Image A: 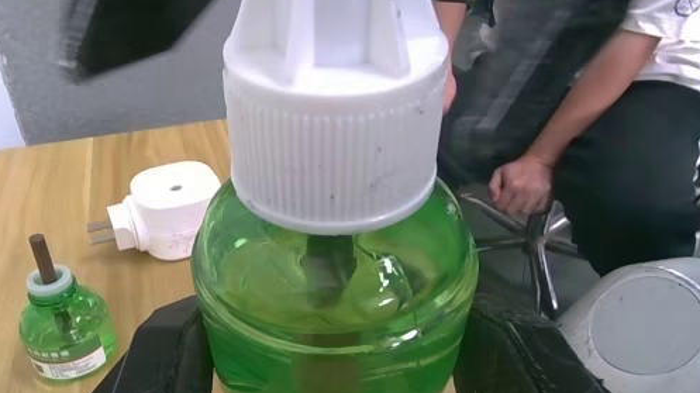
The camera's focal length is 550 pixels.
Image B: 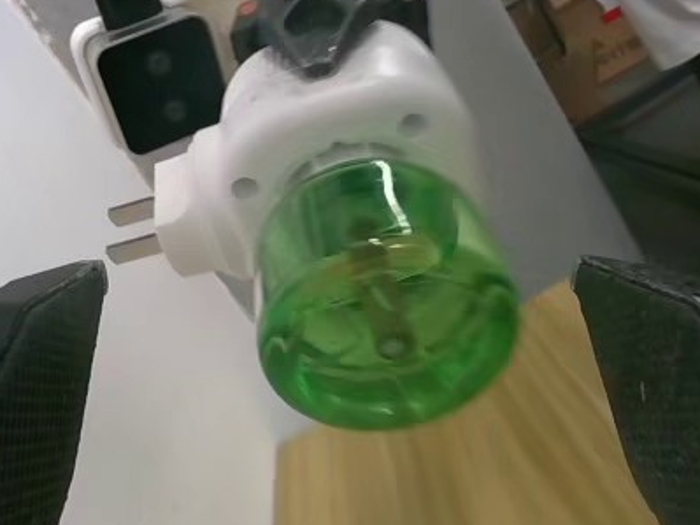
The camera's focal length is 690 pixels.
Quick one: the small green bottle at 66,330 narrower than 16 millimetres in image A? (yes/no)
No
